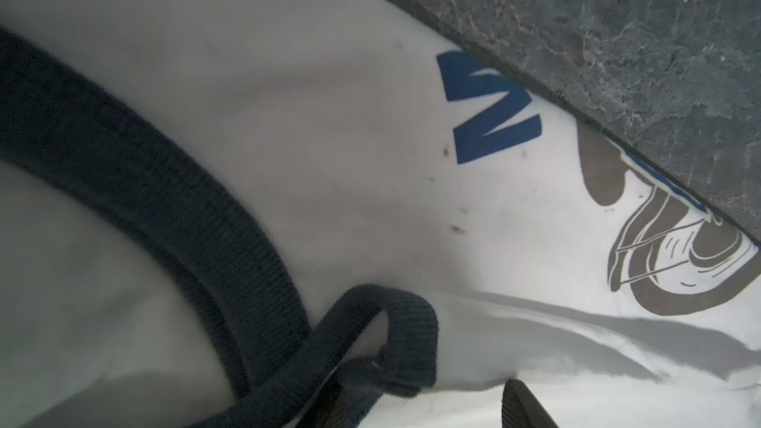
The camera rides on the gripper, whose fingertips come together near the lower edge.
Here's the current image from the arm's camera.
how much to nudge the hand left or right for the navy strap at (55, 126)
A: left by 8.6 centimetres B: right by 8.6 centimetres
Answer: A: left by 8.6 centimetres
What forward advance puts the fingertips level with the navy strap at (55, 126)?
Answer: 1.3 centimetres
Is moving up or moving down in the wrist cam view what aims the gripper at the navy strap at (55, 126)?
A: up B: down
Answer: A: up
